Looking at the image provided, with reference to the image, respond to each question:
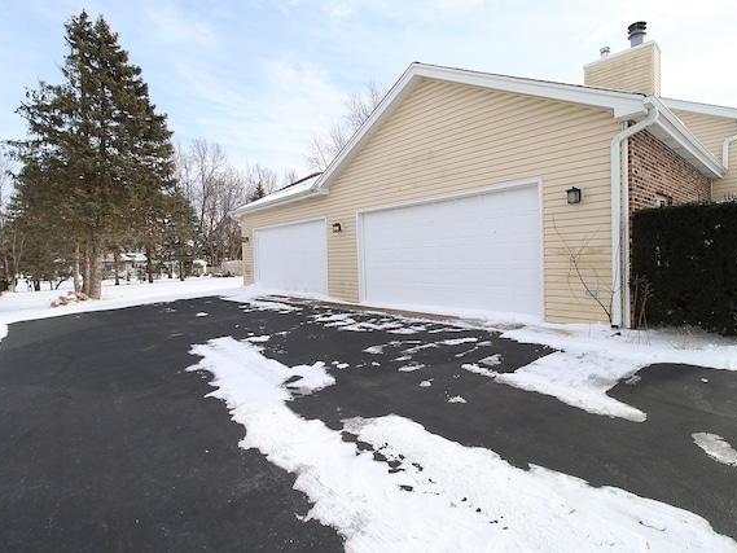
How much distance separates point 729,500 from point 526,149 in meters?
5.38

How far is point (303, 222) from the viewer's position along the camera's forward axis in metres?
11.0

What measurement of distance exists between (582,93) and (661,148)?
1.98 meters

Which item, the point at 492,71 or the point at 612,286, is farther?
the point at 492,71

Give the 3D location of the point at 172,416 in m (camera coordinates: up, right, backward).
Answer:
(-1.14, -1.59, -3.14)

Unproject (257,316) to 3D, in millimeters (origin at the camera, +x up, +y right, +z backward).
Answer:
(-842, -2325, -8000)

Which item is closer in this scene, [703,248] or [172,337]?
[703,248]

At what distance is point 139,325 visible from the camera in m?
7.65

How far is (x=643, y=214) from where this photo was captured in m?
5.00

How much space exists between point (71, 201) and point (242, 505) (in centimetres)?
1414

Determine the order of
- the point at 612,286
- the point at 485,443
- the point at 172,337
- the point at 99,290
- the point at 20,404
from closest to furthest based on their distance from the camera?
1. the point at 485,443
2. the point at 20,404
3. the point at 612,286
4. the point at 172,337
5. the point at 99,290

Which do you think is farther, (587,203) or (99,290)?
(99,290)

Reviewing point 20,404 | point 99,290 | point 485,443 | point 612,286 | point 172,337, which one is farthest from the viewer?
point 99,290

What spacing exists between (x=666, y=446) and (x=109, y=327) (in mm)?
8903

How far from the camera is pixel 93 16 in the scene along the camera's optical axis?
44.5ft

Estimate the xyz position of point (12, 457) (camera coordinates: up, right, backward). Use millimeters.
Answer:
(-1212, -2375, -2608)

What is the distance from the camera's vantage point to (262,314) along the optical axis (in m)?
8.32

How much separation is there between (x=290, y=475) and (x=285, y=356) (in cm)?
261

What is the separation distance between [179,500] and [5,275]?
34.7 m

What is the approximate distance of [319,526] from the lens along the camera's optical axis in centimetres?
175

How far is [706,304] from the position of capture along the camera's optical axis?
4459 mm

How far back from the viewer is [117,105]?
537 inches

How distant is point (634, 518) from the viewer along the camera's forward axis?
66.2 inches
